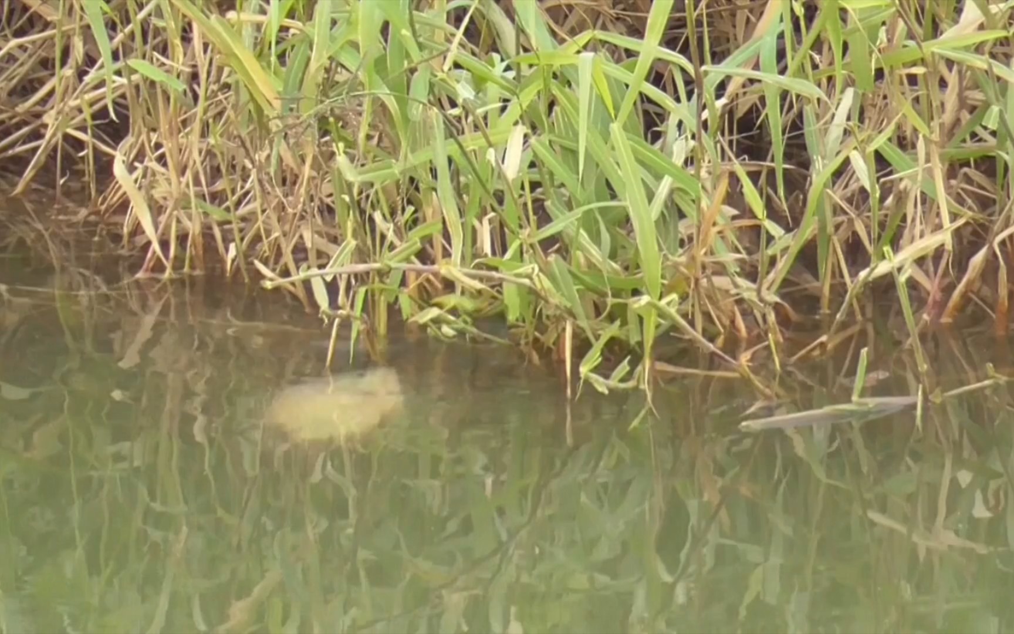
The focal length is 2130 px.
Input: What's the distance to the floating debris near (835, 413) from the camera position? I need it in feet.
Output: That's 12 ft.
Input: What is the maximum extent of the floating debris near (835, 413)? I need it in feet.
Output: I make the floating debris near (835, 413) about 1 ft.
